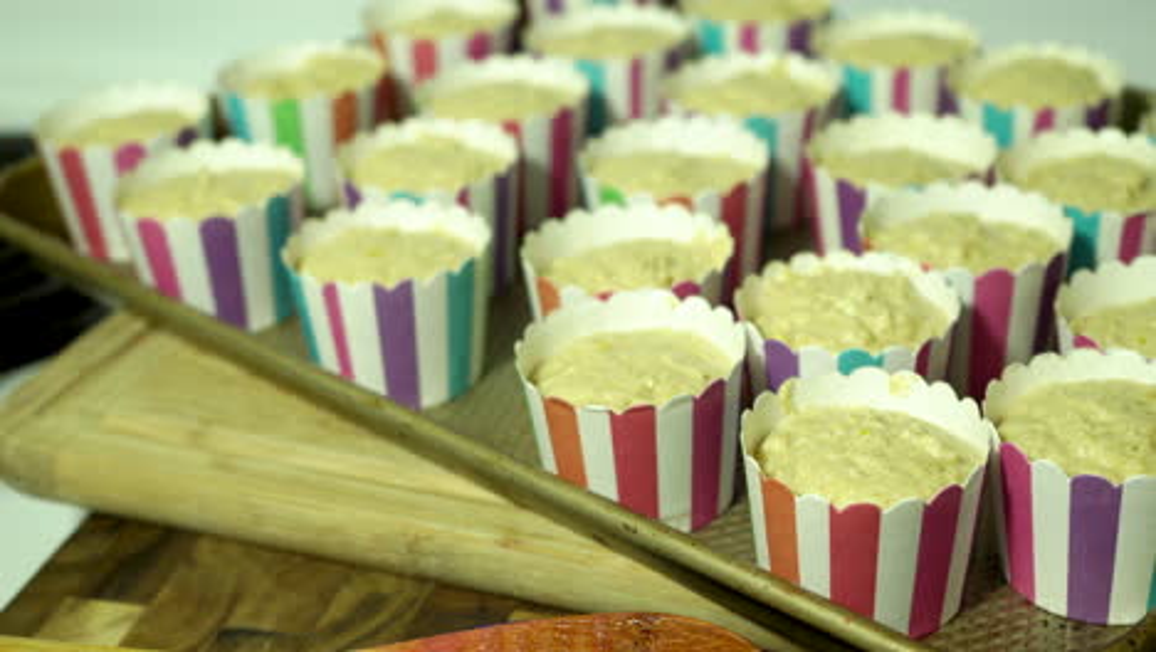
What's the depth to pixel x=826, y=267? Roughly is fine. Say it as you would aloud.
Six hundred fifty-nine millimetres.

What's the depth to the unbaked cupcake batter at x=863, y=455? Roughly is fine. Say it as you would aloud.
Five hundred sixty-seven millimetres.

What's the depth to pixel x=144, y=509? Roughly is fine. Say it as you would aloud.
Six hundred sixty-two millimetres.

What's the depth to the cupcake at x=868, y=492? Roughly is fine. Say it as you would aloud.
Five hundred fifty-three millimetres.

What's the depth to pixel x=1078, y=507? Roughly is fine. Say it as you would aloud.
Five hundred forty-five millimetres.

What's the depth to pixel x=374, y=475? Roughly is fine. Say it as you would aloud.
Six hundred fifty-one millimetres.

